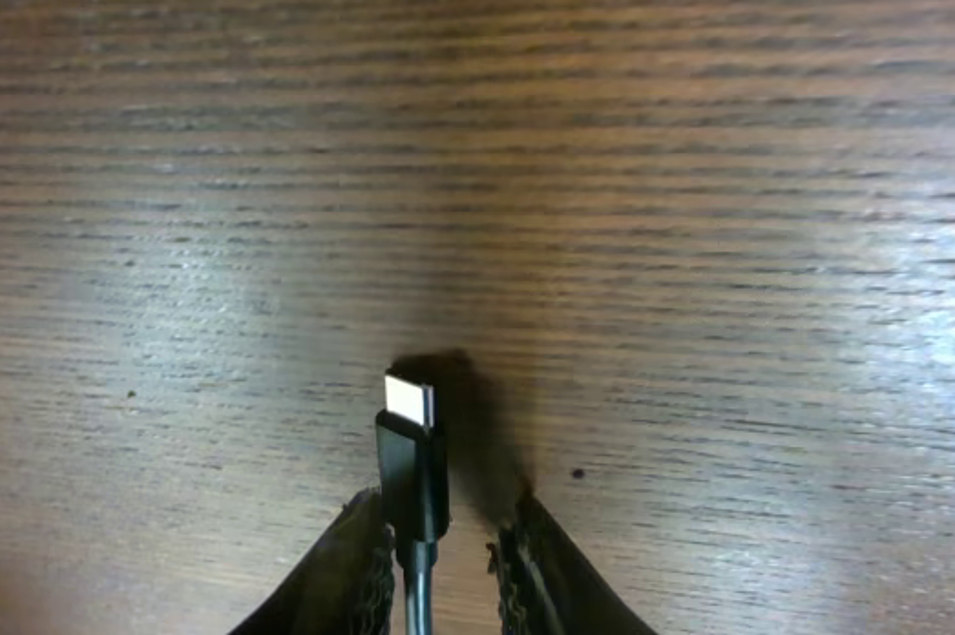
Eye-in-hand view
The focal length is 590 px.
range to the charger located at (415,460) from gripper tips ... 1.7 centimeters.
